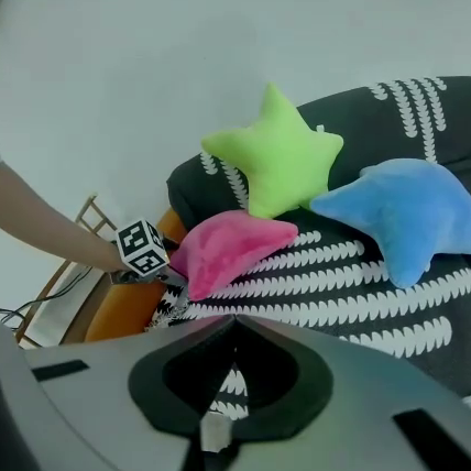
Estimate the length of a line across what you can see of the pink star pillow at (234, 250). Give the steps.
Actual span ≈ 15.4 cm
Edge pixels: (213, 217), (247, 269)
Span in pixels = √((247 - 213)² + (269 - 217)²) = 62 px
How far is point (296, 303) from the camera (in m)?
0.30
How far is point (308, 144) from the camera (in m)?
0.33
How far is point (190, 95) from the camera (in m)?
0.45
